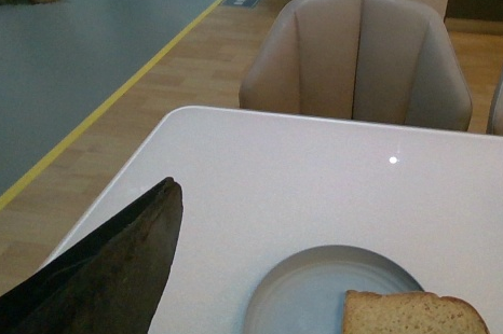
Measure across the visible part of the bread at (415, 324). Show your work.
Real span ≈ 13.5 cm
Edges: (342, 324), (485, 324)
Apparent span = 485 − 342 = 143 px
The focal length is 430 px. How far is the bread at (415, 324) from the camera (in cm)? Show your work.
Depth = focal length × real span / apparent span = 430 × 13.5 / 143 = 40.6 cm
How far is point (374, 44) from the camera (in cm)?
91.2
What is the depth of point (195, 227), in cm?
56.3
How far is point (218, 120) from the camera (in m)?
0.80
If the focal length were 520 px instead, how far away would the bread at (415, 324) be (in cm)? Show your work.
Depth = focal length × real span / apparent span = 520 × 13.5 / 143 = 49.1 cm
